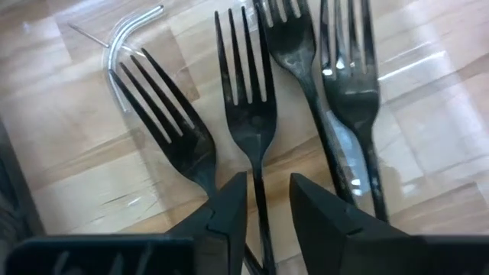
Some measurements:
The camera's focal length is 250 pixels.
How far does the TCP still need to travel forward to reach the level of the dark forks at (248,114)?
17 mm.
In the hand cam, gripper up or down to aim squarely at the dark forks at (248,114)?
Up.
Sideways move to line up with the dark forks at (248,114), please.
9 mm to the left.
